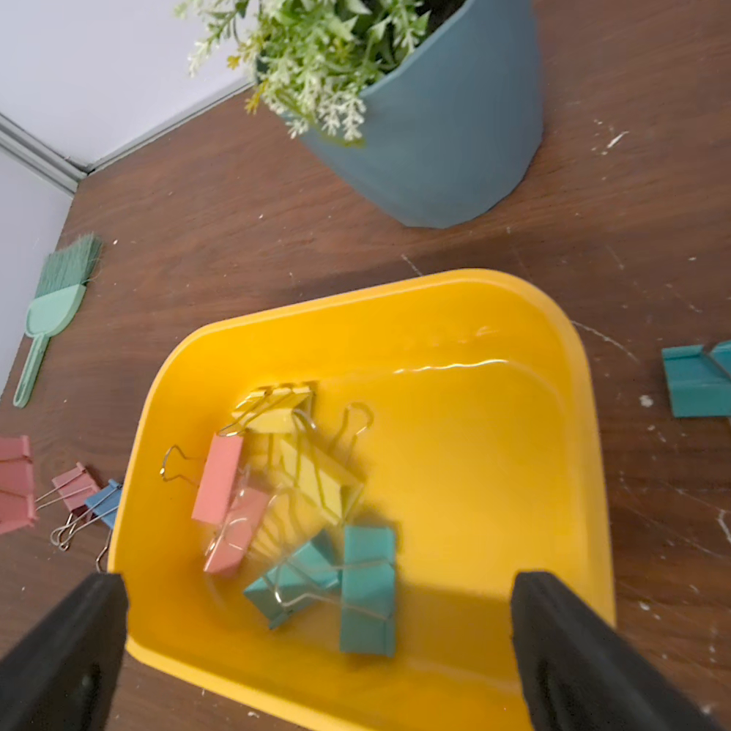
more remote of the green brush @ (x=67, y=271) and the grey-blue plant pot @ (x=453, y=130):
green brush
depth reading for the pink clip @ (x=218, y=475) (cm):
31
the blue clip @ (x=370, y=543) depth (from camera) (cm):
24
